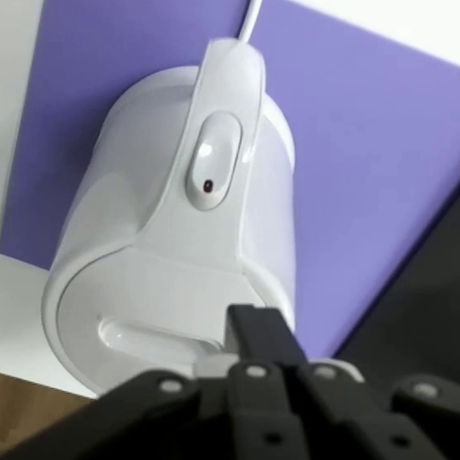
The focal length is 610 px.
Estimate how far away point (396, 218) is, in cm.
43.4
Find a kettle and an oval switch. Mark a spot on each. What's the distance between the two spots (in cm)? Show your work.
Kettle: at (165, 288), depth ≈ 27.3 cm
Oval switch: at (215, 160), depth ≈ 24.3 cm
Offset in the image plane ≈ 5.5 cm
Depth offset = 27.3 − 24.3 = 3.0 cm
Distance = √(offset in the image plane² + depth offset²) = √(5.5² + 3.0²) = 6.3 cm
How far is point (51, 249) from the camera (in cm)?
50.1
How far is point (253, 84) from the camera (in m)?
0.26
